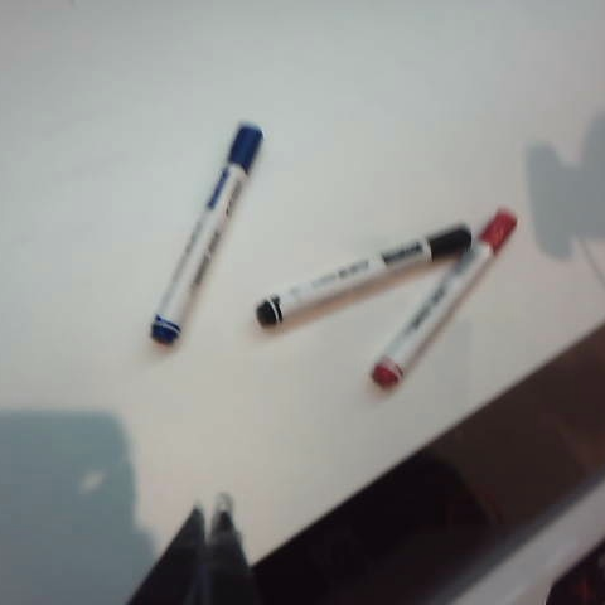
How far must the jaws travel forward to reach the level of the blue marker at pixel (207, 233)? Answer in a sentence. Projected onto the approach axis, the distance from the fingertips to the blue marker at pixel (207, 233) comes to 23.5 cm.
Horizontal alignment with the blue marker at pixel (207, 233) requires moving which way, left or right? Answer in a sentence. The blue marker at pixel (207, 233) is positioned to the gripper's left.
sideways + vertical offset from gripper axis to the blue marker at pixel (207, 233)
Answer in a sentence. The in-plane displacement from the gripper axis to the blue marker at pixel (207, 233) amounts to 2.5 cm left and 4.2 cm down.
